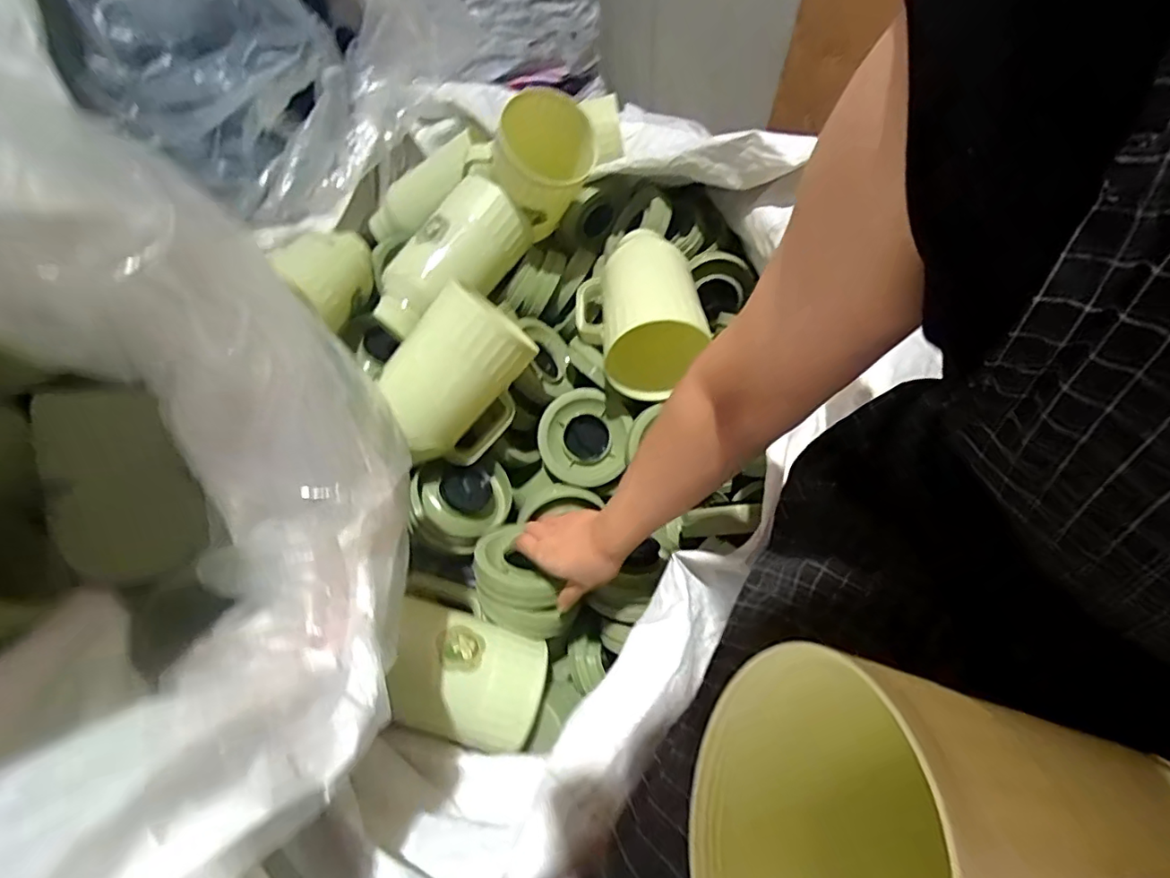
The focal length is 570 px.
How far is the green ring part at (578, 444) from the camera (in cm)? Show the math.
Endpoints: (584, 387), (584, 488)
Actual span ~ 14.3 cm
Apparent span = 488 - 387 = 101 px
Distance = focal length * actual span / apparent span = 570 * 14.3 / 101 = 80.7 cm
